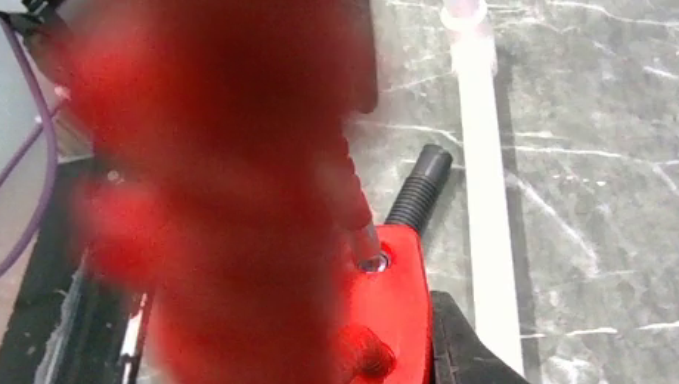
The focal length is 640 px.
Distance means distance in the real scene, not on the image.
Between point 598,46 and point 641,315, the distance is 214 millimetres.
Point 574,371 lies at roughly 347 millimetres from the camera.
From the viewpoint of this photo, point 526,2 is 514 millimetres away.
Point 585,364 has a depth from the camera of 347 millimetres.
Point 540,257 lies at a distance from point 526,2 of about 232 millimetres.
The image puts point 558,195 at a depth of 411 millimetres.
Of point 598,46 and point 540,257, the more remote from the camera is point 598,46.
